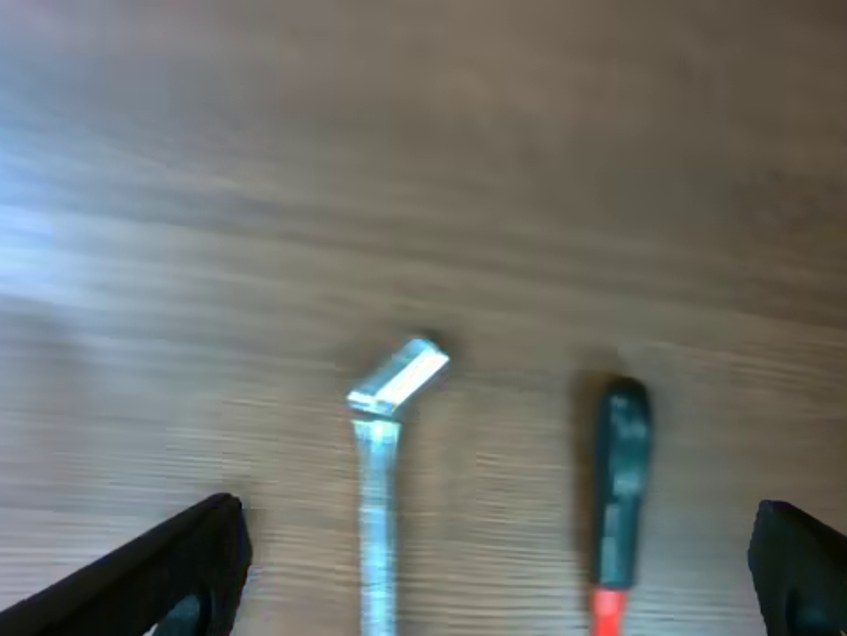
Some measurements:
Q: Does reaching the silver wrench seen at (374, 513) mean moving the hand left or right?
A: left
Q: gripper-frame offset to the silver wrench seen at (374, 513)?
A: Left by 4.6 cm; down by 8.1 cm; forward by 8.8 cm.
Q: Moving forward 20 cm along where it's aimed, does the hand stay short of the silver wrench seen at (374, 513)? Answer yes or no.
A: No.
